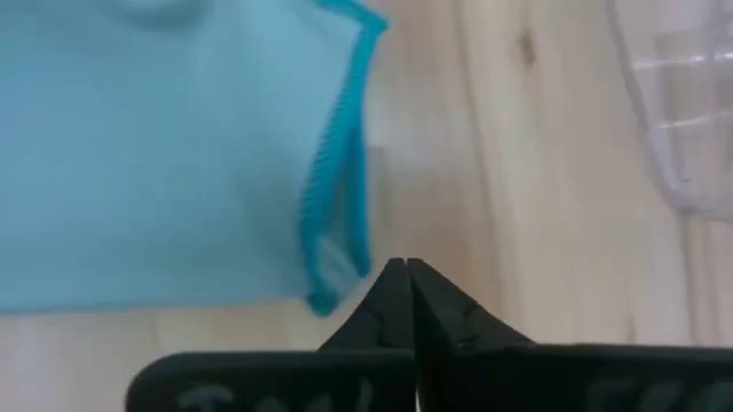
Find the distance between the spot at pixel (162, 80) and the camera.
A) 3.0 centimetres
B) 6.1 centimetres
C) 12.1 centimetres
C)
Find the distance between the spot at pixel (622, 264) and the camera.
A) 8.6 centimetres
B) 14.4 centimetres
B)
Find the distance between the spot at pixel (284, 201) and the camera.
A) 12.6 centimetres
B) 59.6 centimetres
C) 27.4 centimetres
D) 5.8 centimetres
A)
